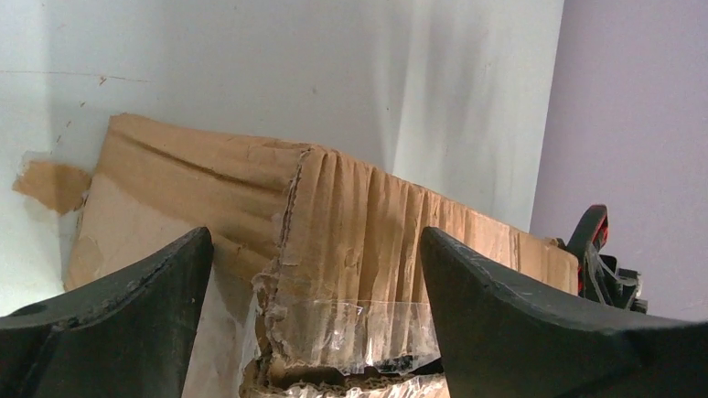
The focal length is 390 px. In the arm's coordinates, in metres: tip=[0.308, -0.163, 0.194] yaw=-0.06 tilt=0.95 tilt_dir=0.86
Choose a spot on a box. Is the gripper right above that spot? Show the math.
Box: at (316, 302)
Going straight down, the gripper lands at: (316, 235)
Error right in the picture ≈ -0.018 m
Error up in the picture ≈ -0.013 m
Picture right, in the arm's axes = (cos(yaw), sin(yaw)) = (cos(-0.06), sin(-0.06)) = (0.998, -0.060)
Picture up, in the arm's axes = (-sin(yaw), cos(yaw)) = (0.060, 0.998)
Move = error right × picture right + error up × picture up = -0.018 × (0.998, -0.060) + (-0.013) × (0.060, 0.998) = (-0.019, -0.012) m
Target = tip + move = (0.308, -0.163) + (-0.019, -0.012) = (0.289, -0.175) m
Distance to move = √((-0.019)² + (-0.012)²) = 0.022 m
Lined up (within 0.02 m)? 0.022 ≥ 0.02, so no
